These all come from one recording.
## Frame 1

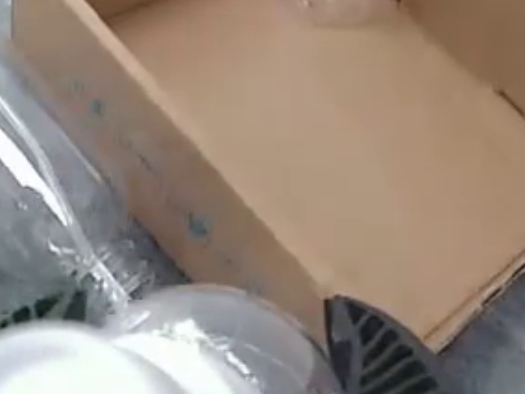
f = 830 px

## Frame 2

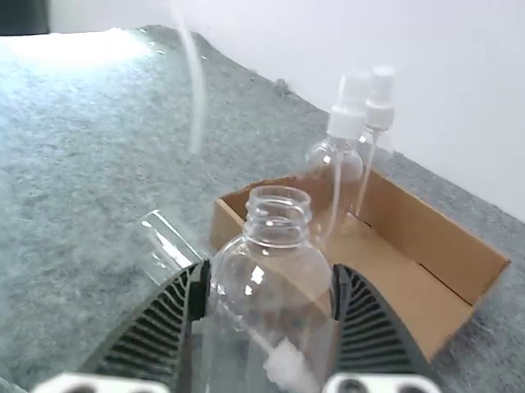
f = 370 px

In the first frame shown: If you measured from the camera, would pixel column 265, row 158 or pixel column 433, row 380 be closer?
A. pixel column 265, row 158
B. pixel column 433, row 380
B.
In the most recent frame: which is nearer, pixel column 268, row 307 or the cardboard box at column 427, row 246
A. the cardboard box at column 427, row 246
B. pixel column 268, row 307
B.
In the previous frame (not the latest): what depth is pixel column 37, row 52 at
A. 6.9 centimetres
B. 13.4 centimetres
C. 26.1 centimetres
C.
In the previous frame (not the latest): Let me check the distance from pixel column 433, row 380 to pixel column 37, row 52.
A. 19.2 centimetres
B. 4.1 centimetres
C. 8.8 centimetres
A.
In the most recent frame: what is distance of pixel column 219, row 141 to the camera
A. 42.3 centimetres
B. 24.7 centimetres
A.
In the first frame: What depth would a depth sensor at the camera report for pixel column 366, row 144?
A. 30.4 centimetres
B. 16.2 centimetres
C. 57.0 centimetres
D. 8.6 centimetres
A.
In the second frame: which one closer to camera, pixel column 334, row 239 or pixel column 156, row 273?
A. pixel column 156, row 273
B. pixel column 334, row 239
A.
